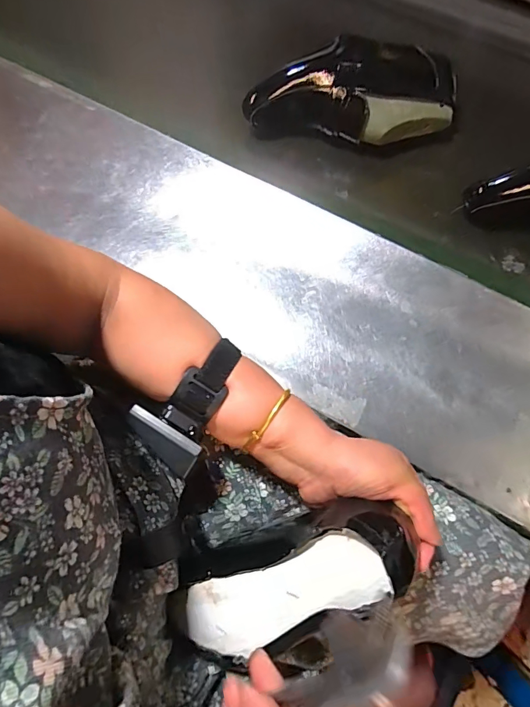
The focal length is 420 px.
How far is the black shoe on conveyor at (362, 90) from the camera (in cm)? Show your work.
Edge pixels: (245, 96), (455, 112)
True span across the line of sight ≈ 27.4 cm
Apparent span = √((455 - 245)² + (112 - 96)²) = 211 px
Depth = focal length · true span / apparent span = 420 · 27.4 / 211 = 54.5 cm
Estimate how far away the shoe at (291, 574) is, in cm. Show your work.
Edge pixels: (172, 623), (409, 540)
True span across the line of sight ≈ 20.2 cm
Apparent span = √((409 - 172)² + (623 - 540)²) = 251 px
Depth = focal length · true span / apparent span = 420 · 20.2 / 251 = 33.8 cm
